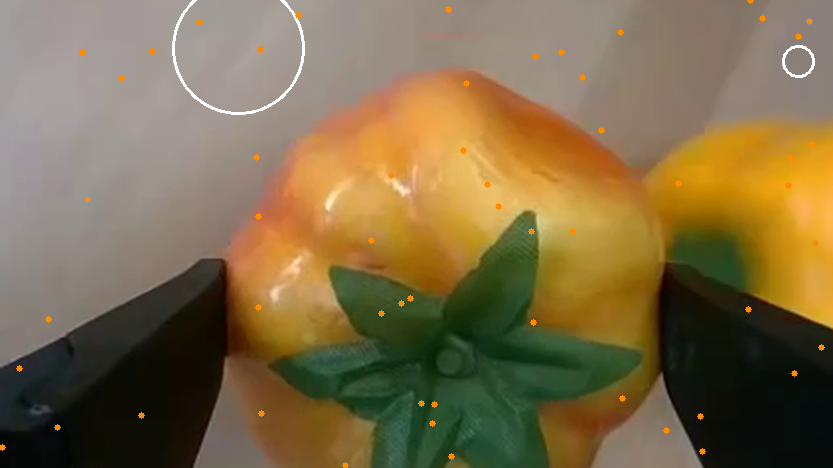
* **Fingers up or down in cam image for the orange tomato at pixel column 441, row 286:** up
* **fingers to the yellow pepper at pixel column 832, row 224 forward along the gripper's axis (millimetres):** 37
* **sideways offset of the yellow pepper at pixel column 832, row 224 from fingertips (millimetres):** right: 97
